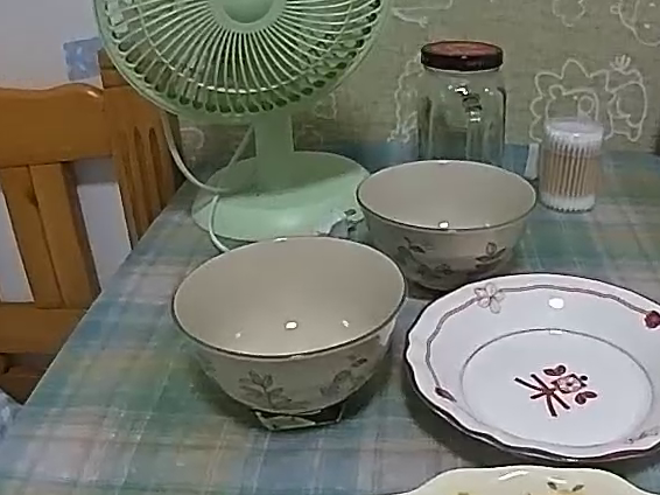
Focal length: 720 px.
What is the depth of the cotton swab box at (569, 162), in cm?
65.1
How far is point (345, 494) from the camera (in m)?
0.353
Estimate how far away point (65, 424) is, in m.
0.393
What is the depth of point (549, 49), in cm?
68.3
